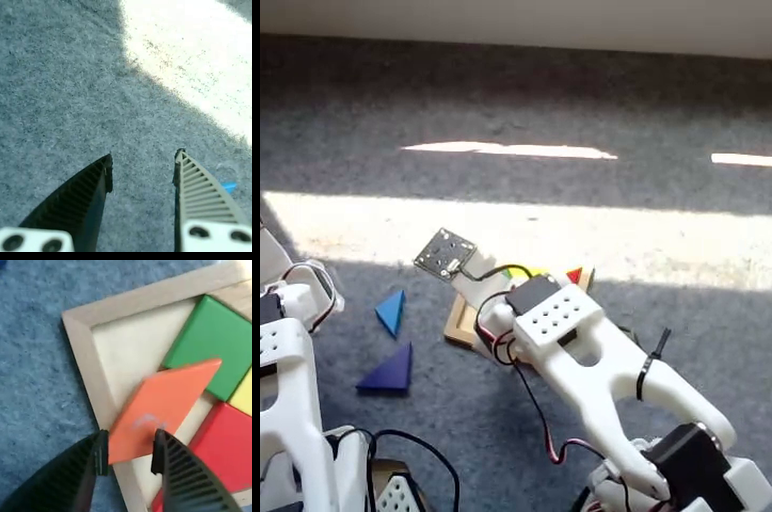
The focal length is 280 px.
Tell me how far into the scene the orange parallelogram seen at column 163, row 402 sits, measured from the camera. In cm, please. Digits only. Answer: 13.0
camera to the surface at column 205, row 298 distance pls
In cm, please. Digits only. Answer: 12.2
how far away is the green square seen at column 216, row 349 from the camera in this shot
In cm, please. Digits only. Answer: 12.6
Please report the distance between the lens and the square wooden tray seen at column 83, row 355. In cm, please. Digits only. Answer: 12.8
